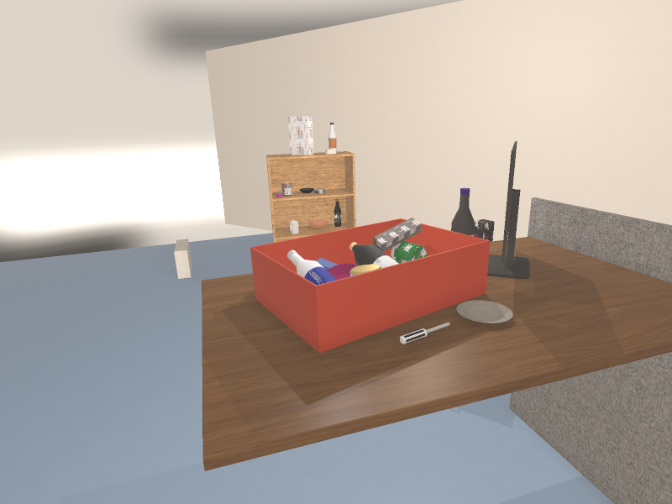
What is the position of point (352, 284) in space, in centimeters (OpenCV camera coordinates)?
(3.9, 7.7, 98.7)

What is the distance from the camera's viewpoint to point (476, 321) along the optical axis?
1079 millimetres

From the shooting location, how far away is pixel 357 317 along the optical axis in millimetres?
1020

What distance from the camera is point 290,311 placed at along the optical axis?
1085 mm

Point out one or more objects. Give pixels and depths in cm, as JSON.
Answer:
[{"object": "box", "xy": [396, 234], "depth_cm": 136.4}, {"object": "screwdriver", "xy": [419, 333], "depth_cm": 101.9}, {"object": "jar", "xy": [407, 252], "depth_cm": 132.0}, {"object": "plate", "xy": [485, 312], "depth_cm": 115.2}]

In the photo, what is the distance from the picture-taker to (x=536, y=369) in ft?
2.92

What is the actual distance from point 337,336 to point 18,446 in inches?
79.25

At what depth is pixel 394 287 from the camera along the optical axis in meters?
1.06

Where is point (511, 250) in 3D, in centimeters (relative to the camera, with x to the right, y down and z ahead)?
(61.9, -0.4, 145.3)

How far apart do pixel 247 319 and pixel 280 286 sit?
152 millimetres

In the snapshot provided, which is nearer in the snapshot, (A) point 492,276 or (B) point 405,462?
(A) point 492,276

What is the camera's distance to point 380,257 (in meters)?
1.27

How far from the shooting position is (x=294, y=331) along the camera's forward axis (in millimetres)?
1086

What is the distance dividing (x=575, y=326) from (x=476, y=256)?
310 mm

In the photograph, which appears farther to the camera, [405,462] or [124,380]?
[124,380]

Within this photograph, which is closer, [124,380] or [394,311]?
[394,311]

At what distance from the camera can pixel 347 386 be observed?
853 mm

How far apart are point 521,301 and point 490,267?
0.907 feet
